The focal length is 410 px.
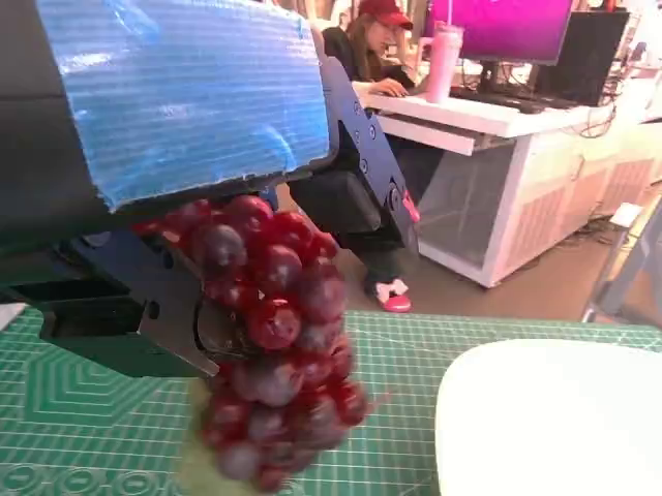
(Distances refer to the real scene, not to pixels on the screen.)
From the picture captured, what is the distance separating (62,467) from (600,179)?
2.96m

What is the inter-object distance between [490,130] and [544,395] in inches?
53.76

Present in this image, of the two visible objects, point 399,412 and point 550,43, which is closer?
point 399,412

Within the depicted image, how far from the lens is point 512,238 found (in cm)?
190.6

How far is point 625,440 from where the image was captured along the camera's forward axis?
10.70 inches

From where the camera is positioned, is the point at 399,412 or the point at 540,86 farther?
the point at 540,86

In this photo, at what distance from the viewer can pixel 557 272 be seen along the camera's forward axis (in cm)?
216.3

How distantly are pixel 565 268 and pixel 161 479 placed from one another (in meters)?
2.43

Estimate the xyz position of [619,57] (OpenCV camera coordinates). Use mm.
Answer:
(1269, -848, 1761)

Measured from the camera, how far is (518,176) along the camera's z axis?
5.536 ft

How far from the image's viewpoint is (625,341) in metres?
0.37

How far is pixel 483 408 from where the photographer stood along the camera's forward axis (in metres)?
0.26

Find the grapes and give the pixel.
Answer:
(274,350)

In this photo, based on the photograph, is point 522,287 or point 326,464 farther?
point 522,287

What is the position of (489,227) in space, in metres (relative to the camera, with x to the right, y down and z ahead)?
(0.732, -0.104, 1.850)

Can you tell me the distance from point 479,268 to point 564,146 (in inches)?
26.65

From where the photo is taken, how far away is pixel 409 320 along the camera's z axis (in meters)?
0.39

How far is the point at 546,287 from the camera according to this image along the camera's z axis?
200.9 centimetres
